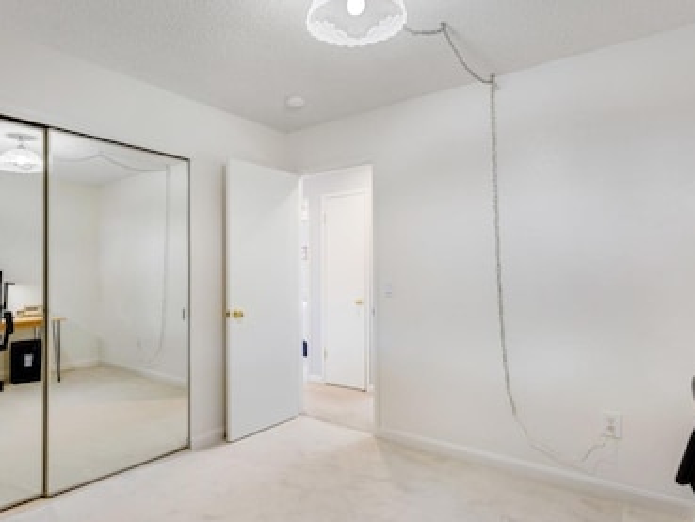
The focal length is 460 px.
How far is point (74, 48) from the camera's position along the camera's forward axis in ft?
7.95

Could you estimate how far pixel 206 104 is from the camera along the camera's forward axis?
3326mm

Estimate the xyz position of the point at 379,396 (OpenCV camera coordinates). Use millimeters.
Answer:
(214, 1024, 3498)

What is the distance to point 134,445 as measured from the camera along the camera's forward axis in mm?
2892

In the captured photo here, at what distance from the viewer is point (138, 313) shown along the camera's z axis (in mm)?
3000

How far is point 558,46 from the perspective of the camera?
2.71 meters

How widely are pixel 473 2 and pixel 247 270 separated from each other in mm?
2227

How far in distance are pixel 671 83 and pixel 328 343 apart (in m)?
3.59

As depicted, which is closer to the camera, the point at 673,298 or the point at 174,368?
the point at 673,298

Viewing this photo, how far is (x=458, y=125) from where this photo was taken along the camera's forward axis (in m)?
3.20

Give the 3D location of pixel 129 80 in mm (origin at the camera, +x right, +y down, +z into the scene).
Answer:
(-1400, -1143, 2810)

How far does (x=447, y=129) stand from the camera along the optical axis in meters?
3.24

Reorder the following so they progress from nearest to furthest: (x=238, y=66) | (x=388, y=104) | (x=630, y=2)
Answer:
(x=630, y=2) < (x=238, y=66) < (x=388, y=104)

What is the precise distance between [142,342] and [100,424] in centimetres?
57

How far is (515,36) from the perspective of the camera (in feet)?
8.45

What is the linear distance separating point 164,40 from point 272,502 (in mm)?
2545

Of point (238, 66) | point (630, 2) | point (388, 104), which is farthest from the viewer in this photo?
point (388, 104)

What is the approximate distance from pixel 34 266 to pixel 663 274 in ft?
11.2

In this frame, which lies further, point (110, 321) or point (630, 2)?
point (110, 321)

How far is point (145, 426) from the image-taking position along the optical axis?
3013mm

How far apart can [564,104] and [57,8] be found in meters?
2.75

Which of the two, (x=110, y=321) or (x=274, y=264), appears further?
(x=274, y=264)

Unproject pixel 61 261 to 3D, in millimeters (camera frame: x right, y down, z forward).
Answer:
(-1679, 3, 2527)
